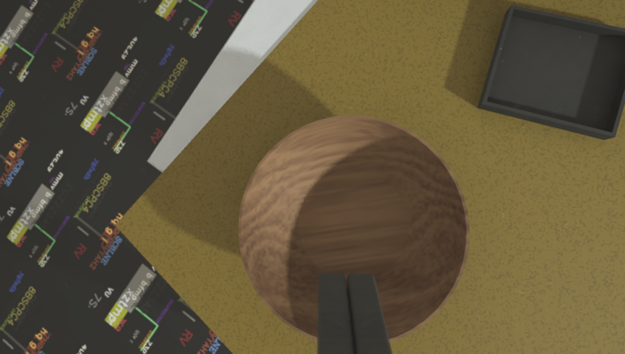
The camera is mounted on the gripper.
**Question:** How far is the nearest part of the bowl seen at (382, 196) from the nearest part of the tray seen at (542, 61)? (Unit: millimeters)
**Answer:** About 52 millimeters

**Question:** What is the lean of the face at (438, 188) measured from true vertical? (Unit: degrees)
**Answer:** About 30°

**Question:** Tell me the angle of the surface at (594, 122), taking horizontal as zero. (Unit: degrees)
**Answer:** About 0°

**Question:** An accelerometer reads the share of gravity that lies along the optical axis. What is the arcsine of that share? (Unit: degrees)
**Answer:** About 81°

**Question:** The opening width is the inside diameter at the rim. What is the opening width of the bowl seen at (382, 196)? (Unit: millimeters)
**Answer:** About 118 millimeters

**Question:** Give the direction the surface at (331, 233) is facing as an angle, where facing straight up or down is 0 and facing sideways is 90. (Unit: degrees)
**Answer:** About 0°

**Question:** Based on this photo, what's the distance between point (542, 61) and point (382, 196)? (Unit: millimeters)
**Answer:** About 125 millimeters

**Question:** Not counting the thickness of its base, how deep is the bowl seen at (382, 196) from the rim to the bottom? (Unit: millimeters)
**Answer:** About 39 millimeters

